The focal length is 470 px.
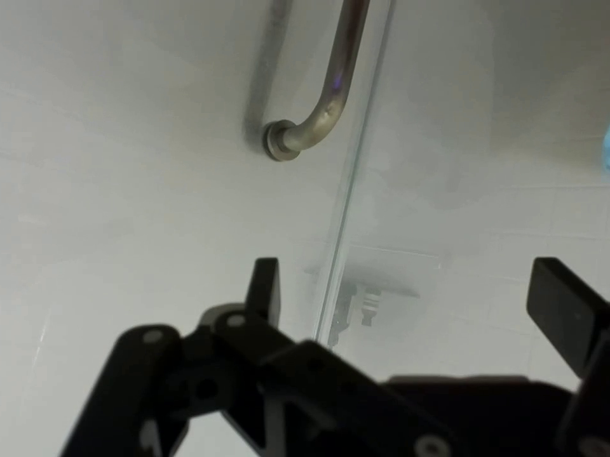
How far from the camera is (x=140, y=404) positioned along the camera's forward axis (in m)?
0.087

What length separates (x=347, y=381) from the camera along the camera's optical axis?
8.6cm

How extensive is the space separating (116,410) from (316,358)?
0.124 feet

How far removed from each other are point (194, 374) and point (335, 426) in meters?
0.046

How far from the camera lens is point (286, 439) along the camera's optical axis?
0.329 ft

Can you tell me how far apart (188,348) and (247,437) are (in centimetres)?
2.5

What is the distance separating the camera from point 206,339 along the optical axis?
11.4 cm

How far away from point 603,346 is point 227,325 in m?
0.083

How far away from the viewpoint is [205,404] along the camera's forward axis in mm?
115

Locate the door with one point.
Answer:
(133, 190)

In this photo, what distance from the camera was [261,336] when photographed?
0.109m

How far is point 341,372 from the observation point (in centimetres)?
8.9

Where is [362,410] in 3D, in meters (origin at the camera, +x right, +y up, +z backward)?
(0.010, -0.031, -0.078)

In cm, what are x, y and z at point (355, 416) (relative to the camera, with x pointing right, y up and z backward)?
(0.8, -3.1, -7.7)

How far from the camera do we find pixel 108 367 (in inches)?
3.86

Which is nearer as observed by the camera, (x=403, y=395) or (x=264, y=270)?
(x=403, y=395)

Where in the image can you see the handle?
(348,57)

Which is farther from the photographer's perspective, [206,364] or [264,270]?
[264,270]
